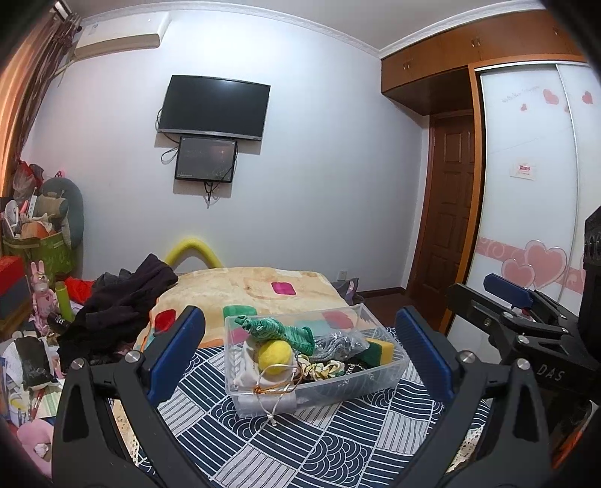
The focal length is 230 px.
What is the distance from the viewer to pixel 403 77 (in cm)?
146.9

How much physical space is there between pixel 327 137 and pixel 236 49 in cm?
104.7

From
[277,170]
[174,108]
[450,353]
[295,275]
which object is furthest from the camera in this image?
[277,170]

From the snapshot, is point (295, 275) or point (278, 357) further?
point (295, 275)

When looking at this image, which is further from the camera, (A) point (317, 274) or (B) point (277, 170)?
(B) point (277, 170)

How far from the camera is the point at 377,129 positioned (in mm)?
1847

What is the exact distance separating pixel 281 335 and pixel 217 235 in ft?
4.59

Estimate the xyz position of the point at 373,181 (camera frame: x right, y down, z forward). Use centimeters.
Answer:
(65.0, -54.6, 195.3)

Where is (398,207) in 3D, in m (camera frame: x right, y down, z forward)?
(0.965, -0.355, 2.135)

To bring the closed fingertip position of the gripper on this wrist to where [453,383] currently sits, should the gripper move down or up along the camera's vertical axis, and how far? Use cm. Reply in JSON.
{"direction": "down", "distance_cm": 1.8}

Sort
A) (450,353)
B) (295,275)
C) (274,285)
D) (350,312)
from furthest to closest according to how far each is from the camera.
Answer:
(295,275)
(274,285)
(350,312)
(450,353)

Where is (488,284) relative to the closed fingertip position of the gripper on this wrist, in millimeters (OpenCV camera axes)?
(186, 7, 40)

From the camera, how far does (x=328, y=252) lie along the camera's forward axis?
1.94 metres

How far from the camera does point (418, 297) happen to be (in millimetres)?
2167

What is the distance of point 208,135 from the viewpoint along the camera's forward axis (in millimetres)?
1311

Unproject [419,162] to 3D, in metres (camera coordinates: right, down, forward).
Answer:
(1.257, -0.854, 2.130)

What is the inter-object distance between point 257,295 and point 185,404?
1.816ft

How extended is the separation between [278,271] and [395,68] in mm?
2038

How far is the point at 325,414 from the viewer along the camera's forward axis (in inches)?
10.15

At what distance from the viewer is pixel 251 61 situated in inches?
51.41

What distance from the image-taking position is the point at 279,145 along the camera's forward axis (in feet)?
5.14

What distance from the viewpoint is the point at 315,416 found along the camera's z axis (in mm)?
254

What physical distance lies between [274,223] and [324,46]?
1.64 m

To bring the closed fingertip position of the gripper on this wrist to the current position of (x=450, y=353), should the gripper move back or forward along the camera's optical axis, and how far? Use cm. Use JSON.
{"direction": "back", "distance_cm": 5.9}

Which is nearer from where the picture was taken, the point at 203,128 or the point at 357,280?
the point at 203,128

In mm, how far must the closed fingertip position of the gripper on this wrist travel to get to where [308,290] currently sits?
805

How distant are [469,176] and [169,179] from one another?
242.1 cm
